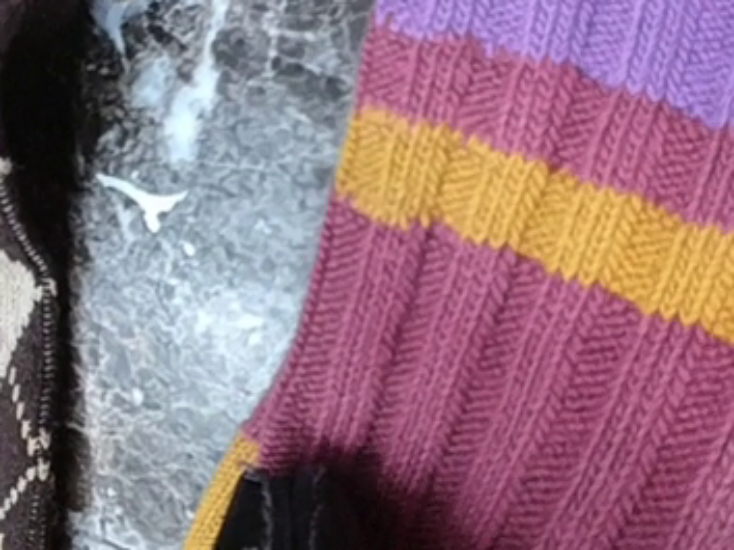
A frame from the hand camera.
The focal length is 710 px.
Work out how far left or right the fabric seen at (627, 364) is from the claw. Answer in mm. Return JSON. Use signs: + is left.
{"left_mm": -35}
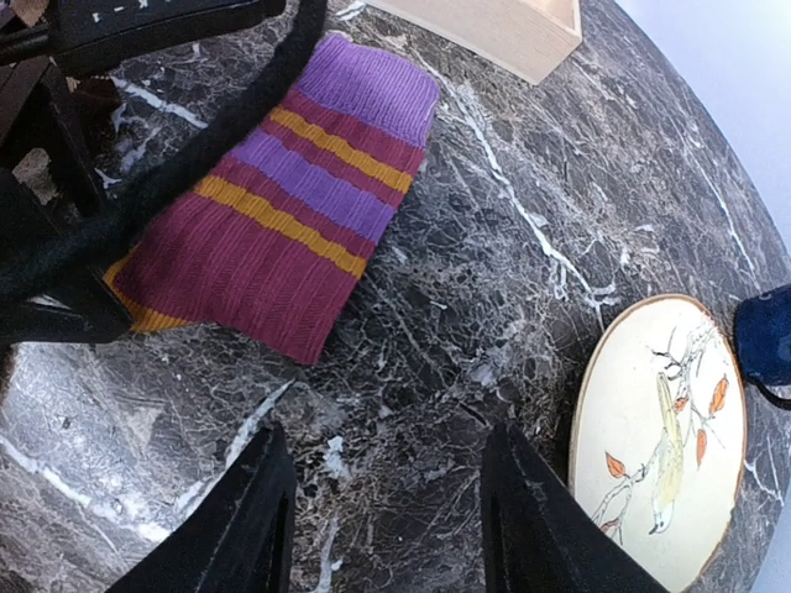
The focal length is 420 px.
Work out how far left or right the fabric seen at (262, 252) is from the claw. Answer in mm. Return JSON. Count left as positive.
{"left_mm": 47}
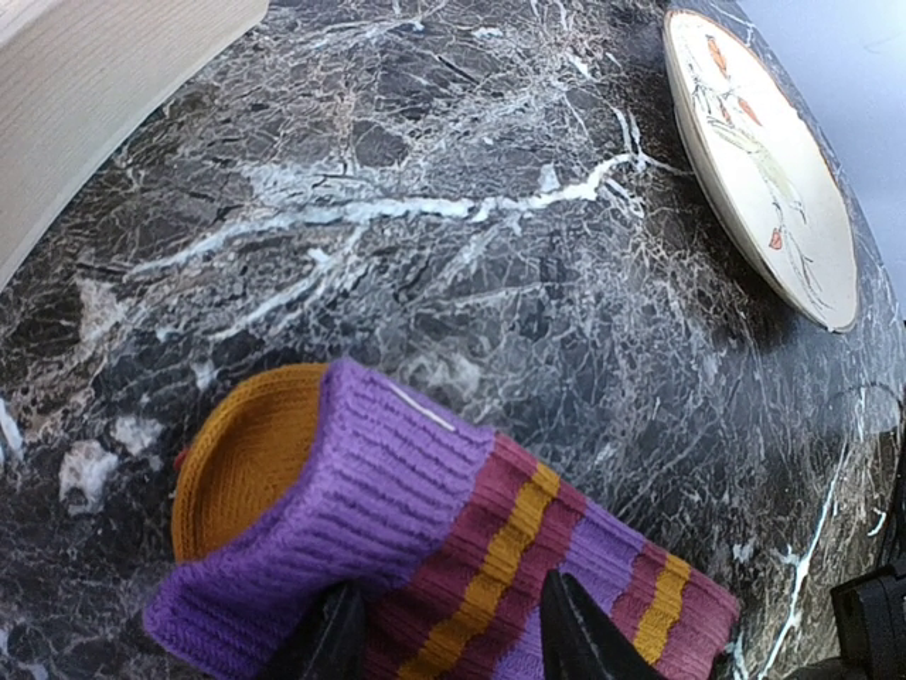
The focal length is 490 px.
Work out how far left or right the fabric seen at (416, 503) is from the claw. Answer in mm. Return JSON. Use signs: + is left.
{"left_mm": 7}
